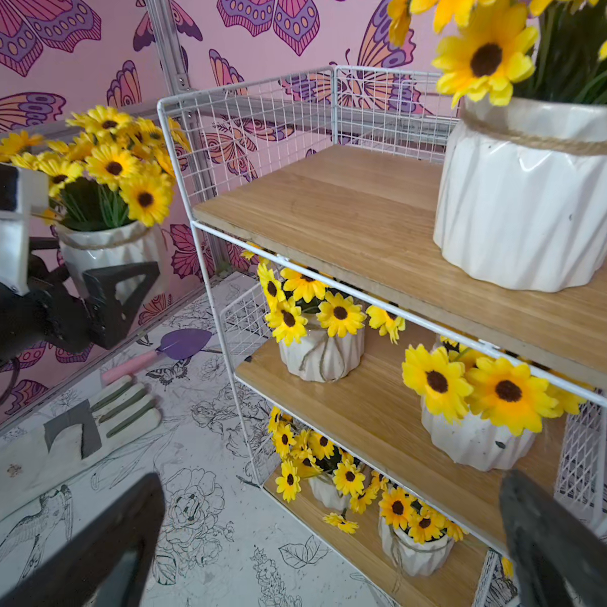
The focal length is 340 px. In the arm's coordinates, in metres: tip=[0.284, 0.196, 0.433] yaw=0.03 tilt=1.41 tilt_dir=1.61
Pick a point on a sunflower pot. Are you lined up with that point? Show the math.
Sunflower pot: pixel (111, 251)
Going straight down, the gripper lands: below the image
Gap right in the image ≈ -0.206 m
Gap up in the image ≈ 0.228 m
Image right, in the arm's axes = (cos(yaw), sin(yaw)) = (cos(0.03), sin(0.03)) = (1.000, 0.030)
Image up, in the arm's axes = (-sin(yaw), cos(yaw)) = (-0.030, 1.000)
Move = gap right · image right + gap up · image up = -0.206 · (1.000, 0.030) + 0.228 · (-0.030, 1.000) = (-0.213, 0.222) m
Goal = tip + move = (0.284, 0.196) + (-0.213, 0.222) = (0.071, 0.418) m
Length of the move = √((-0.213)² + 0.222²) = 0.308 m
Lined up (within 0.02 m)? 0.308 ≥ 0.02, so no
